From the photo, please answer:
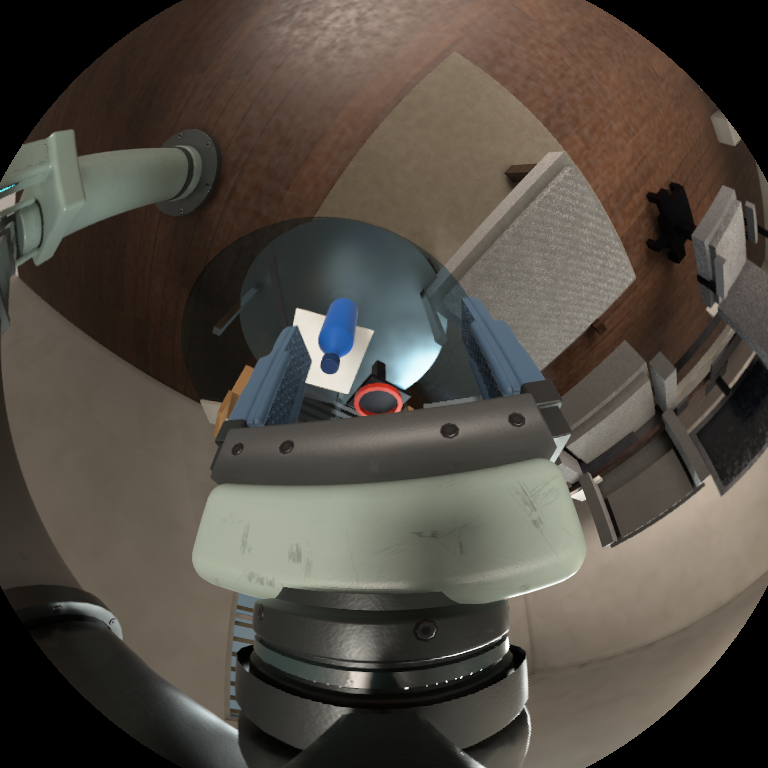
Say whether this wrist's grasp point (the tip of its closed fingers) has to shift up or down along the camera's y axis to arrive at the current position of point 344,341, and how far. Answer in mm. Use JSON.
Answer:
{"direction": "up", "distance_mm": 41}

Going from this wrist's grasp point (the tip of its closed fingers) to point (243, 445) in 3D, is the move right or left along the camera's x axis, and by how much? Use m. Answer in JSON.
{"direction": "left", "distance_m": 0.040}

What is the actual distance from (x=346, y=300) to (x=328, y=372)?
0.208 meters

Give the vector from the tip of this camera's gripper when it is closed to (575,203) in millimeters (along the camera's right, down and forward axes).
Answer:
(621, -552, 389)

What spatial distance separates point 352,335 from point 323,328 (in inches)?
2.11

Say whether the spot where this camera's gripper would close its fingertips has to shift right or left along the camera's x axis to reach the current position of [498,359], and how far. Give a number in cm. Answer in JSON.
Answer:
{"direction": "right", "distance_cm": 4.5}

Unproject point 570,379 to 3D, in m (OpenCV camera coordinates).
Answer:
(1.456, -0.035, 1.683)

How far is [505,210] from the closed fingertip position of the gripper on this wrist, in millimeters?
815

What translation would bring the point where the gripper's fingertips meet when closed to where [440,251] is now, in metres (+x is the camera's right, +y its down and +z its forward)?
(0.272, -0.601, 0.970)

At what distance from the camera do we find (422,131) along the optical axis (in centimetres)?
73.0

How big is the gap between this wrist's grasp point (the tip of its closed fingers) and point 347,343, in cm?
30.4

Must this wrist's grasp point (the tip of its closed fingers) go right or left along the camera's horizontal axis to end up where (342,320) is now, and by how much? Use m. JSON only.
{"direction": "left", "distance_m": 0.074}

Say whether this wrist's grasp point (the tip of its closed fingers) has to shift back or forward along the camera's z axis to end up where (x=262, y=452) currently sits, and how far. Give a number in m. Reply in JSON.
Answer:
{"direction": "back", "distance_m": 0.084}

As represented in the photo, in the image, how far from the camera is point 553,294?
0.771 meters

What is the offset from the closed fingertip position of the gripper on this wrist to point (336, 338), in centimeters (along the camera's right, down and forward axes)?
(-7.8, -4.5, 28.2)

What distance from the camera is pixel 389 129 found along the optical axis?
2.386ft

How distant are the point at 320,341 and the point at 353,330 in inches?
2.66

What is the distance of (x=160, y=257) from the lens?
3.335ft

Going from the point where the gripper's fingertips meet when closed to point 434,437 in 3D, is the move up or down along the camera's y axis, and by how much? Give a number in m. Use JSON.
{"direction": "down", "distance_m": 0.044}

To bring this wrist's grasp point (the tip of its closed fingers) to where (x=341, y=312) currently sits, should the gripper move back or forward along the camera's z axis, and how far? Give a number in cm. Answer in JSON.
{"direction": "forward", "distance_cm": 33.7}
